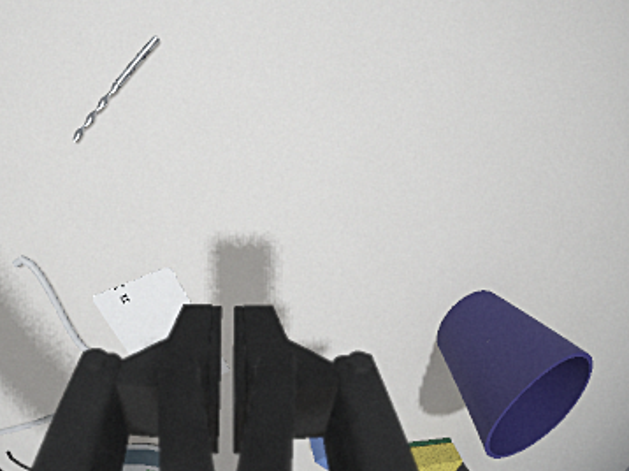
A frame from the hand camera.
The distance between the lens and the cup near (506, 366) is 19.7cm.
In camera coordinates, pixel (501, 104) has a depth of 21.8cm.
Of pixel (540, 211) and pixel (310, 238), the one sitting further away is pixel (540, 211).
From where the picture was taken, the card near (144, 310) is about 21.2cm away.
